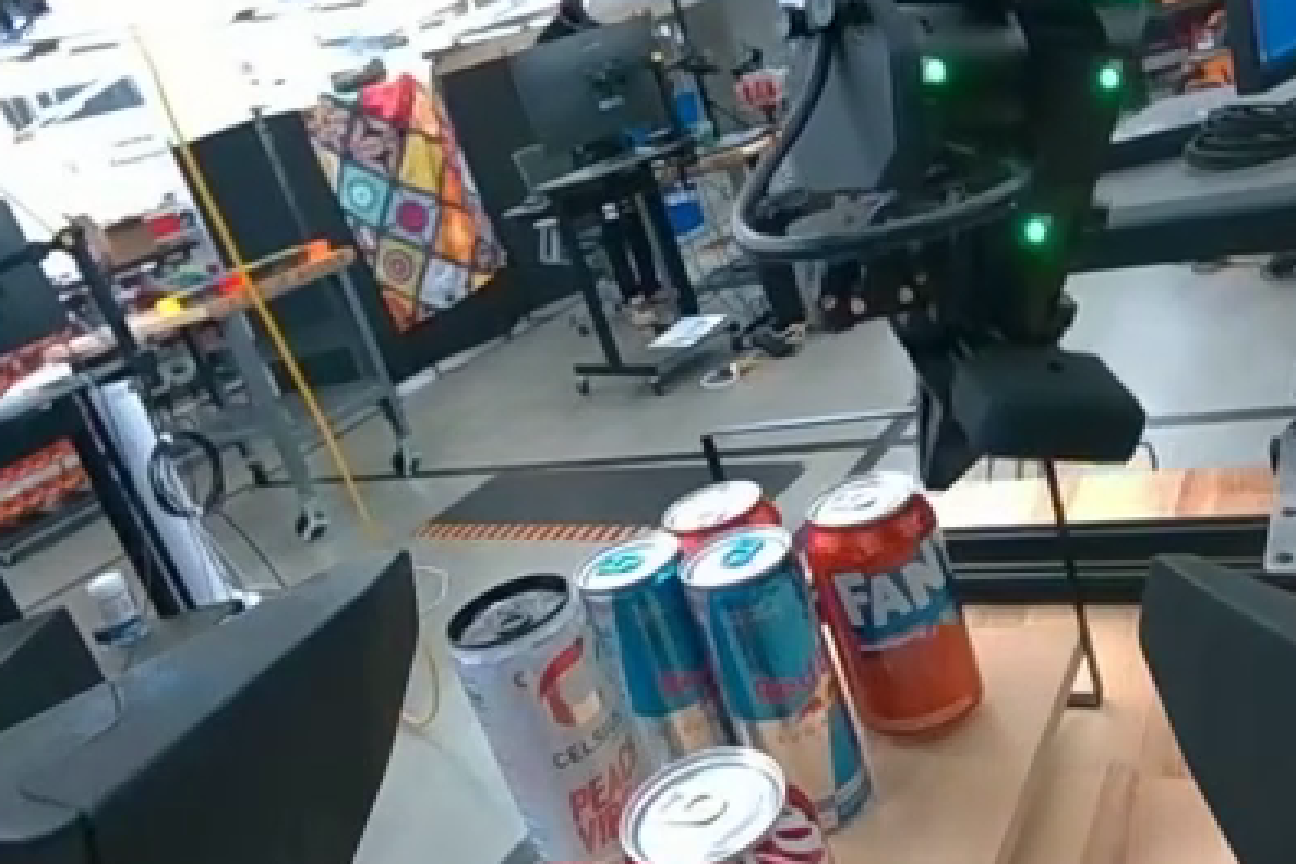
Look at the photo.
1. Which one, the orange can seen at x=878, y=554 or the silver-topped can seen at x=528, y=652, is not the leftmost of the two?
the orange can
2. Does moving the blue-and-silver can seen at x=783, y=695 rightward, as the camera sees it, eat into the gap between it and the silver-topped can seen at x=528, y=652?
no
